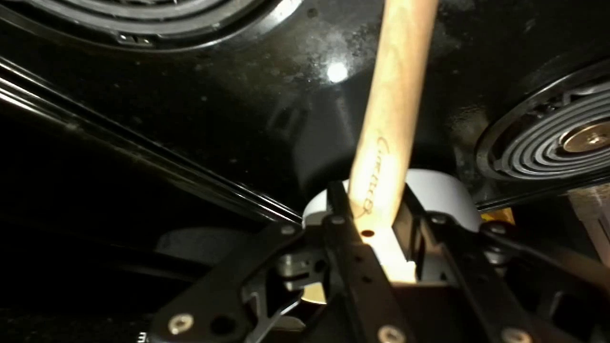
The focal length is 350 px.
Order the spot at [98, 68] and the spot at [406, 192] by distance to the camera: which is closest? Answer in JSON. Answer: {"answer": "spot at [406, 192]"}
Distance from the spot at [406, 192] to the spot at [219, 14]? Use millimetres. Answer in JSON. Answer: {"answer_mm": 151}
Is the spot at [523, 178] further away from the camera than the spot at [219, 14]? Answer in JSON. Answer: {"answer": true}
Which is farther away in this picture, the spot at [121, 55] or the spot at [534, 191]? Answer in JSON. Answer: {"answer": "spot at [534, 191]"}
